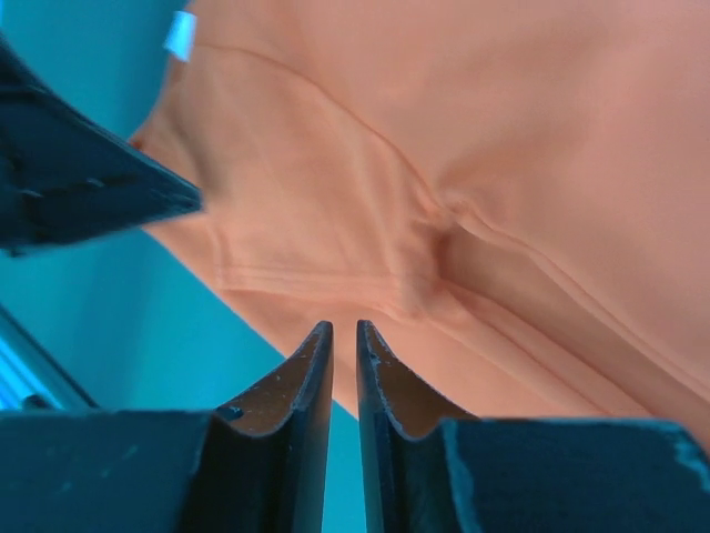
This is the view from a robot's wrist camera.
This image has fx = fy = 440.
**Question:** As seen in the photo, which lies farther from the camera: point (416,386) or point (606,213)?
**Answer:** point (606,213)

**Question:** How much distance separates the camera from point (604,73)? Don't use digits.
**Answer:** sixteen centimetres

**Question:** How far away from the viewer does point (323,99) sit? Don't use digits.
**Answer:** twenty-one centimetres

